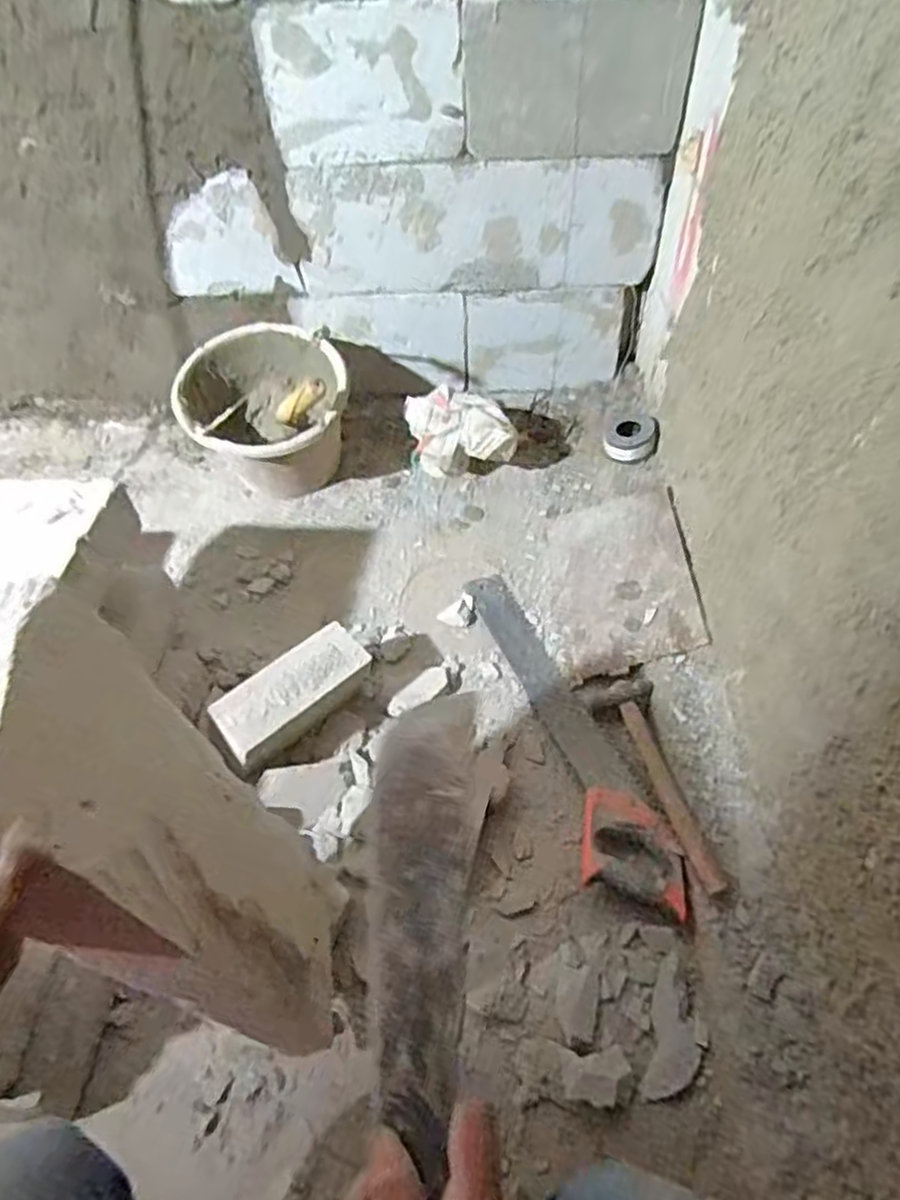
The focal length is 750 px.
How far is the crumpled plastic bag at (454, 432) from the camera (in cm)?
131.3
